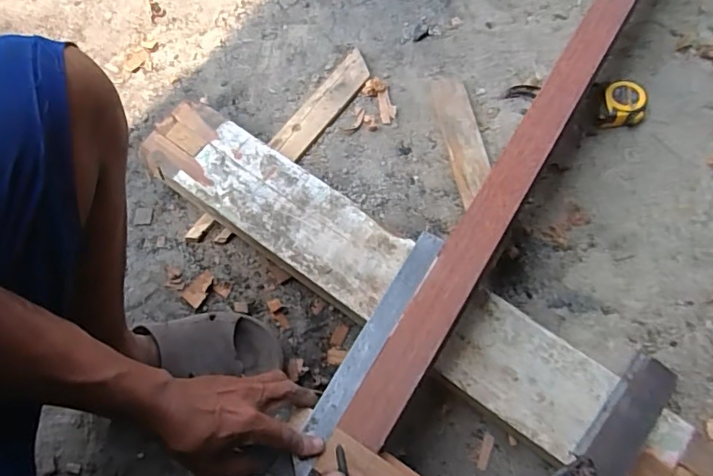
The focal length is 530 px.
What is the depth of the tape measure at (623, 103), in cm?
80.0
